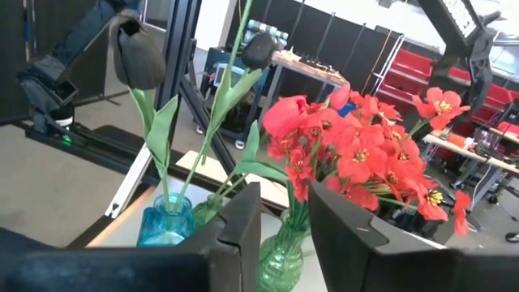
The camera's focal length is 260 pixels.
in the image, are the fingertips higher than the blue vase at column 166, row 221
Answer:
Yes.
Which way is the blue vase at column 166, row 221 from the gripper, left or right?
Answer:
Hmm, left.
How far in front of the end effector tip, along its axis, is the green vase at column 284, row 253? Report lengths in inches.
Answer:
7.5 in forward.
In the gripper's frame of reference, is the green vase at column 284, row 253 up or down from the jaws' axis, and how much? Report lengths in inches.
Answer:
You'd move 8.2 in down.
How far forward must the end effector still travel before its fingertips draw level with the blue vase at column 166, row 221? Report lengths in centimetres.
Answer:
Roughly 16.4 cm ahead of the tips.
